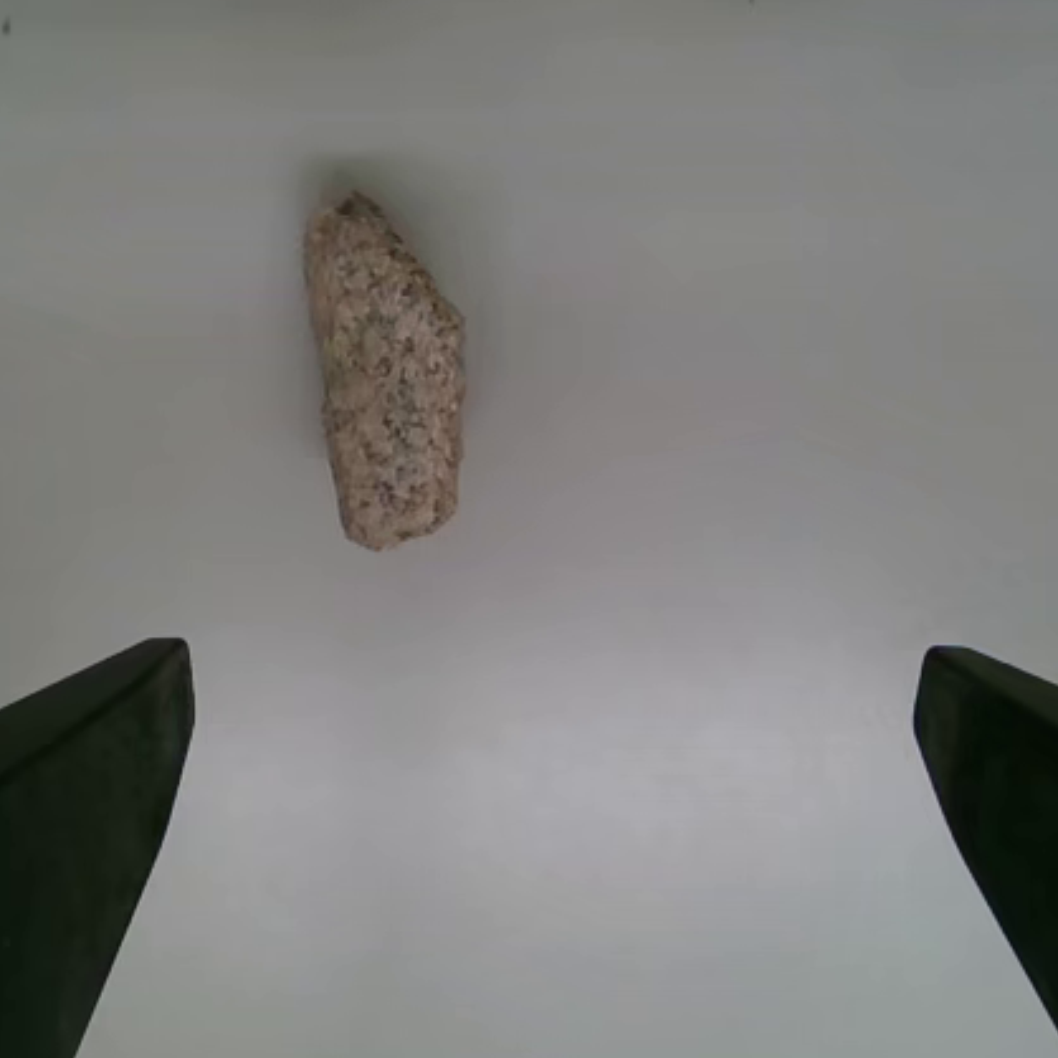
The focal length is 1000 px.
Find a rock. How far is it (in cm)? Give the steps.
Pixel: (391, 335)
Endpoints: (372, 203), (413, 535)
Size in the image = sqrt((413 - 372)**2 + (535 - 203)**2) = 335 px
Actual size ~ 6.7 cm
Depth = focal length * actual size / size in the image = 1000 * 6.7 / 335 = 20.0 cm
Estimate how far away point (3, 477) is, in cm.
22.2
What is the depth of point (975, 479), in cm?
23.5
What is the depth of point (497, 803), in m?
0.251
